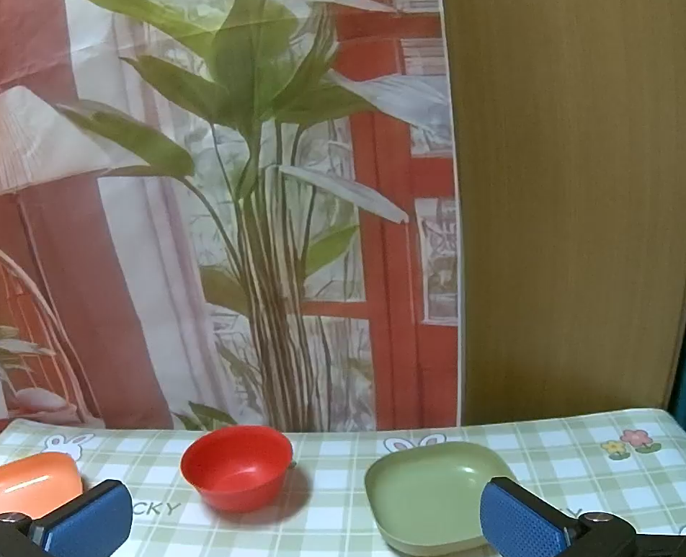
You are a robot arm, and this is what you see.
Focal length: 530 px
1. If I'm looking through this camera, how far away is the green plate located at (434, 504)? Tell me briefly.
The green plate located at (434, 504) appears at a camera distance of 51.2 cm.
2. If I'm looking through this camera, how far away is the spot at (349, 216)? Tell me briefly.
The spot at (349, 216) appears at a camera distance of 60.1 cm.
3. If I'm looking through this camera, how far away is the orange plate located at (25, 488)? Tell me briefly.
The orange plate located at (25, 488) appears at a camera distance of 53.6 cm.
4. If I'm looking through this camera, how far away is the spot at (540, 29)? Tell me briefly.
The spot at (540, 29) appears at a camera distance of 53.8 cm.
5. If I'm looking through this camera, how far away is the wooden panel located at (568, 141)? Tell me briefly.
The wooden panel located at (568, 141) appears at a camera distance of 57.1 cm.
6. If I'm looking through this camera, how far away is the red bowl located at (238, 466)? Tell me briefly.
The red bowl located at (238, 466) appears at a camera distance of 57.8 cm.
